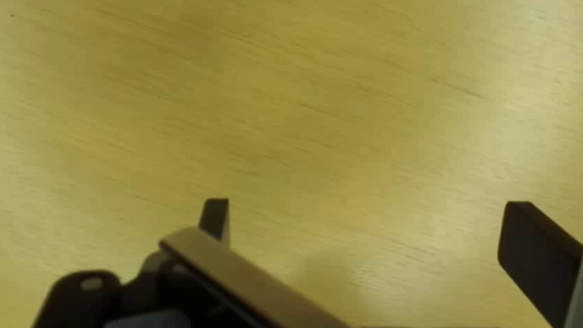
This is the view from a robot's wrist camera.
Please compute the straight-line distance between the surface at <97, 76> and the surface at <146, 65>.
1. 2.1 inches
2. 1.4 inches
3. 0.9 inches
2
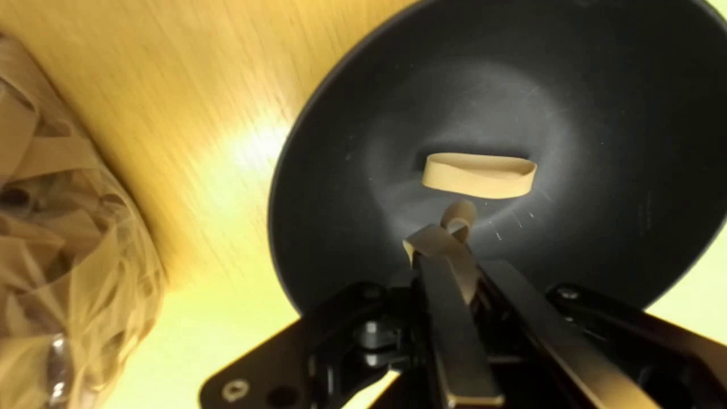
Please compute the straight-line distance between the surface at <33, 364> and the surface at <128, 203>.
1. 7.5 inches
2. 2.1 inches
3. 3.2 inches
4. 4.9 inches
3
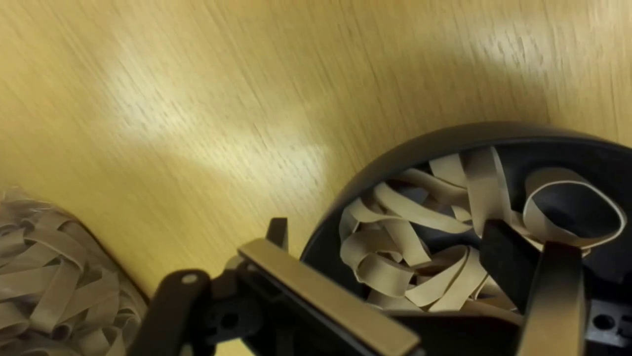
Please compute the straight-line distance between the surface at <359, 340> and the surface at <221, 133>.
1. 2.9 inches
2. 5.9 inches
2
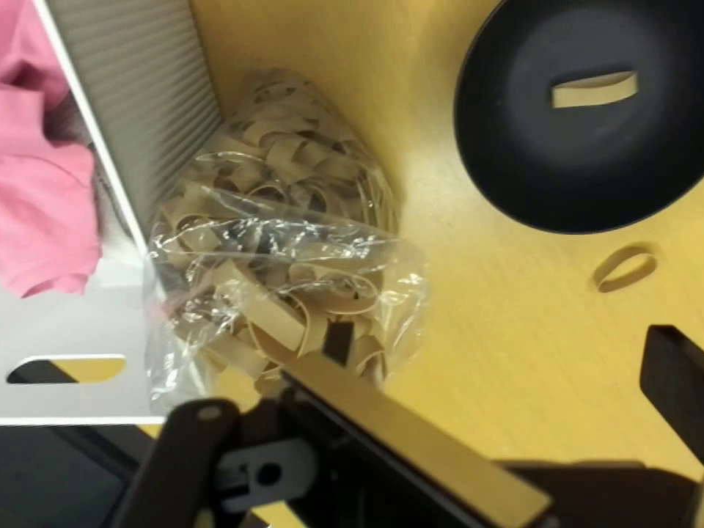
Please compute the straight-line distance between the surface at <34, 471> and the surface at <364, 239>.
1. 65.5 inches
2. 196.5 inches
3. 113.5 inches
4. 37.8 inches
3
